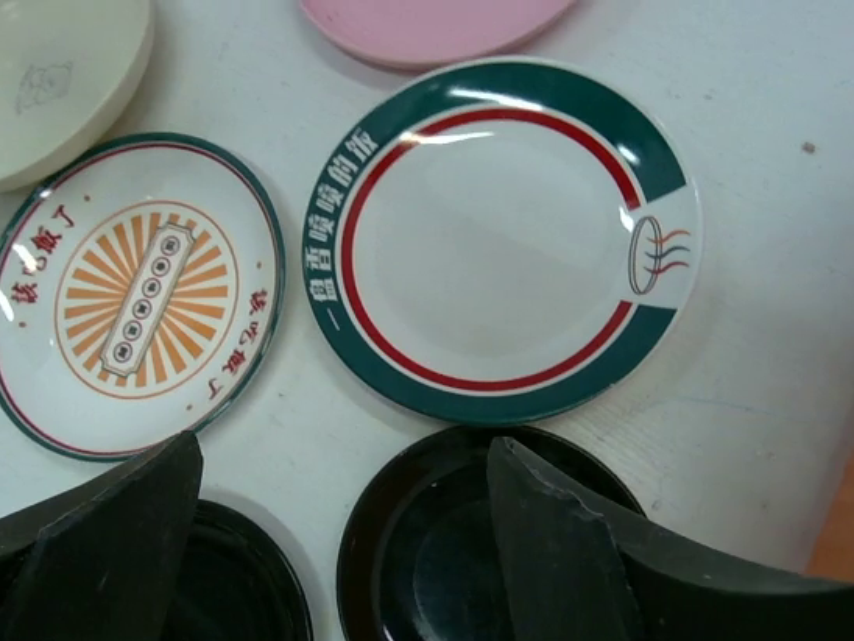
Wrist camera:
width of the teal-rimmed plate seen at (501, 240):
19.4 centimetres
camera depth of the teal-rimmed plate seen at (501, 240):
32.8 centimetres
